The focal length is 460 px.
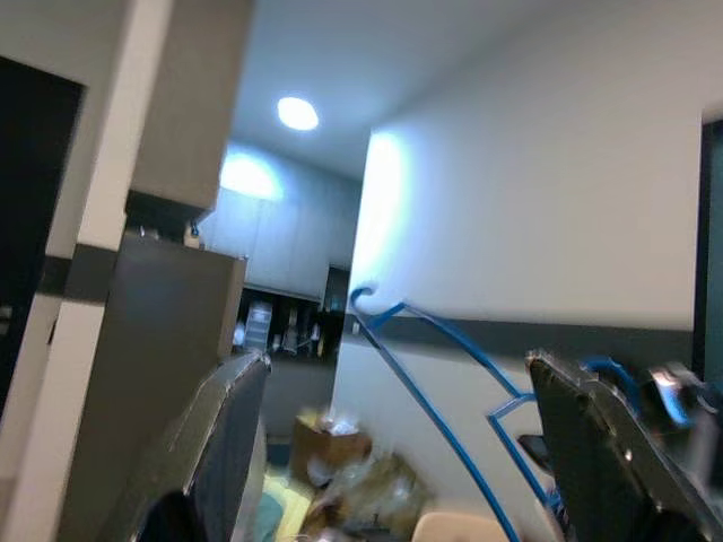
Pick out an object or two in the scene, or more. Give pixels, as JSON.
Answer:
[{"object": "hanger", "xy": [435, 424]}]

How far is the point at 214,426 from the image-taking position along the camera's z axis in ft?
0.262

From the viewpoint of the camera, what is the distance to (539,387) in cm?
10.6

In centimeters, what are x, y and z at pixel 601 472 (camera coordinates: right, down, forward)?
(4.0, 3.4, 7.7)

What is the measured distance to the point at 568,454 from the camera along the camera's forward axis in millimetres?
90

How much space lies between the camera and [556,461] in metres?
0.096

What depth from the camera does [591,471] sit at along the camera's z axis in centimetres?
8.0

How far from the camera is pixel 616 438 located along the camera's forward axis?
0.075 meters

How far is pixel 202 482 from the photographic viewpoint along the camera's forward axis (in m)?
0.071

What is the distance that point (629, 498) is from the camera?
0.070 m
